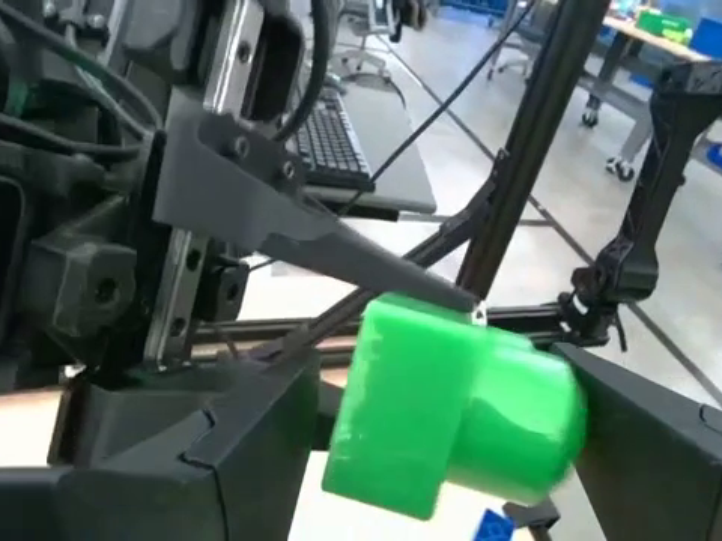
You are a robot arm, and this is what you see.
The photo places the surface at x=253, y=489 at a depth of 70 mm.
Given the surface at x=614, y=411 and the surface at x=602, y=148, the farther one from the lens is the surface at x=602, y=148.
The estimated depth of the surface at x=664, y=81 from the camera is 568 mm.
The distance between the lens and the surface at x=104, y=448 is 120 mm.
